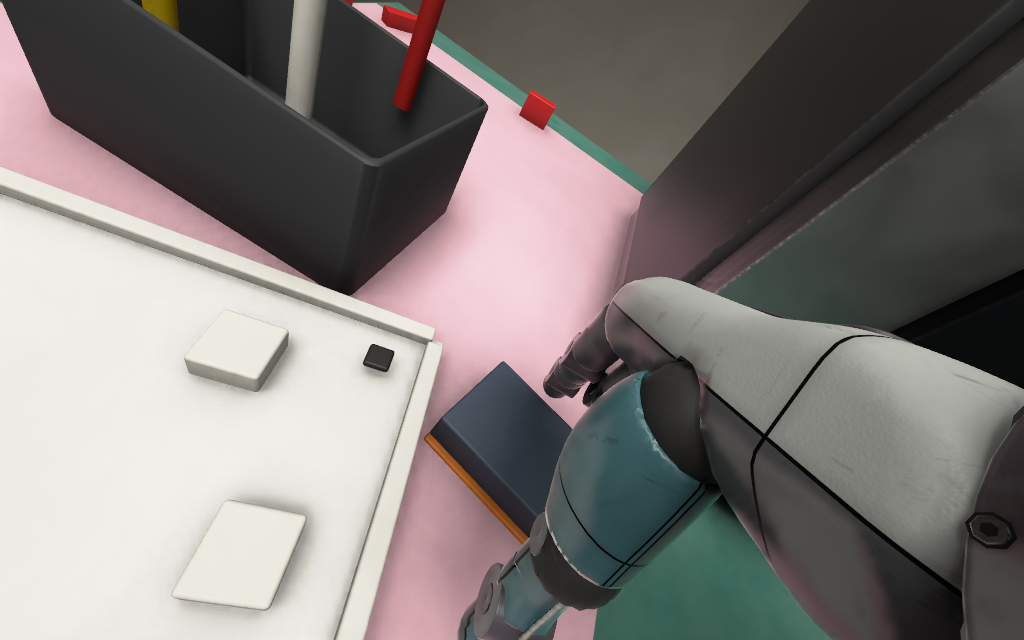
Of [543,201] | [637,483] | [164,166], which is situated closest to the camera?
[637,483]

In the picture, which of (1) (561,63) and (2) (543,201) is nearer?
(2) (543,201)

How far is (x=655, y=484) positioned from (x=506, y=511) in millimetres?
172

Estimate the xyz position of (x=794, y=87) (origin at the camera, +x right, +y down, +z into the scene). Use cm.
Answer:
(22.7, -18.7, 29.7)

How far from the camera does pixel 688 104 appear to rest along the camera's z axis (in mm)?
1744

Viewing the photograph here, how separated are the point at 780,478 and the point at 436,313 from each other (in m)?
0.270

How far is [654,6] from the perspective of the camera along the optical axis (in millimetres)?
1574

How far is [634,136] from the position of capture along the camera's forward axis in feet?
6.234

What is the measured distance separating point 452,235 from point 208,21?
26.3 cm

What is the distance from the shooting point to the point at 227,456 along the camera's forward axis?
184mm

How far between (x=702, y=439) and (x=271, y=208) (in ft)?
0.891

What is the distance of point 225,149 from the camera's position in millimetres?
221

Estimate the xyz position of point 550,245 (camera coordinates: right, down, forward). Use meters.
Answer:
(0.047, -0.090, 0.447)

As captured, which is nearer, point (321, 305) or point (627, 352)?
point (627, 352)

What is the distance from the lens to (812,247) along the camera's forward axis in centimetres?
20.8

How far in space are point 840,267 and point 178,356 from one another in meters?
0.369

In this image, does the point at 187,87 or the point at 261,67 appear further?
the point at 261,67

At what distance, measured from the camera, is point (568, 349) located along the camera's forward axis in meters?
0.205

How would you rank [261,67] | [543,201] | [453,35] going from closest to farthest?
[261,67] < [543,201] < [453,35]

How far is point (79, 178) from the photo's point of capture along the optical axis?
239 mm

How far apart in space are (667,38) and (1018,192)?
193.0 centimetres

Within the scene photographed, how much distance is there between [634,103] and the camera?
181.2cm

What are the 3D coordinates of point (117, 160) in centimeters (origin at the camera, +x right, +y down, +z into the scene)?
(-27.6, -11.1, 25.8)
